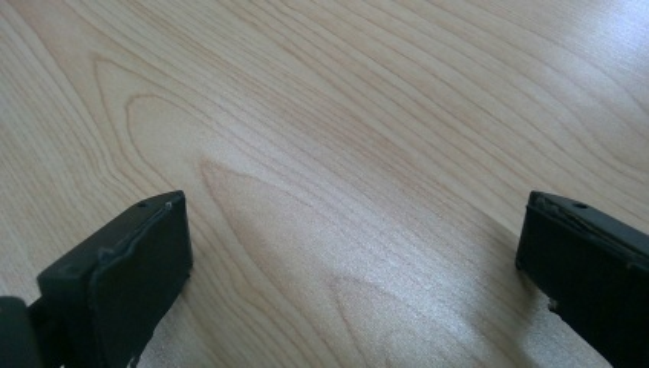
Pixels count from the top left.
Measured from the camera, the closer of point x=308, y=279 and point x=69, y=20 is point x=308, y=279.
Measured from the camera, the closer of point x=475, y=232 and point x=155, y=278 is point x=155, y=278.
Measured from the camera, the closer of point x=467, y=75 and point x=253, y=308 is point x=253, y=308.
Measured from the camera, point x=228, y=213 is 0.103 m away.
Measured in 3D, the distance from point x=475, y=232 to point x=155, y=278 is 0.087 m.
